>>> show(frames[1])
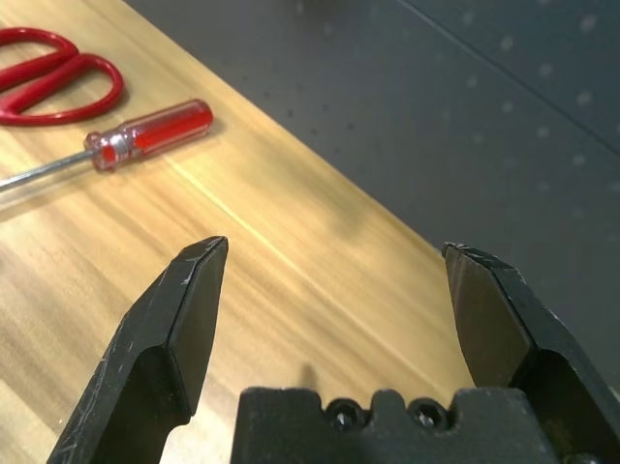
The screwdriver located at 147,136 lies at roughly 24.7 centimeters from the camera.
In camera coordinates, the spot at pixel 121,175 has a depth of 23.9 centimeters.
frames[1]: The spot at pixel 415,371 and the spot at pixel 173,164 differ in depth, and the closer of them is the spot at pixel 415,371.
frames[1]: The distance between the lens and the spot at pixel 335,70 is 26.4 centimeters.
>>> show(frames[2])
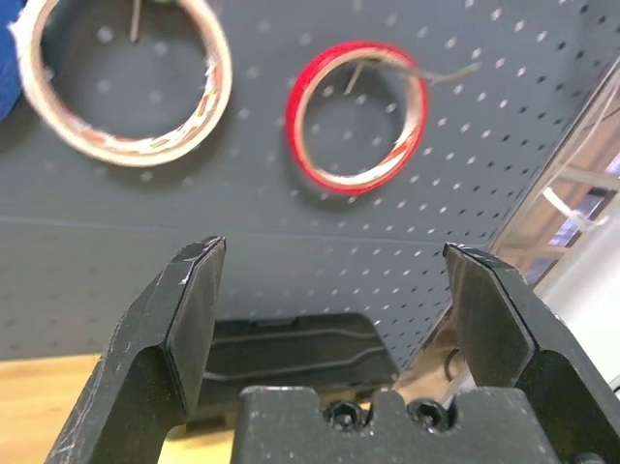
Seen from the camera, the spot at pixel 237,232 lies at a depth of 28.2 centimeters.
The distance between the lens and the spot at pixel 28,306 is 25.7 centimeters.
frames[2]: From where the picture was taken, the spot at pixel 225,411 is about 26.3 centimeters away.
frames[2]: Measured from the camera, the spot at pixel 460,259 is 11.5 centimeters away.
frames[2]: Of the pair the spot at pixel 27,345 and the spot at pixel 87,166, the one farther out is the spot at pixel 27,345.
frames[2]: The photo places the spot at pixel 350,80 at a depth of 24.9 centimeters.
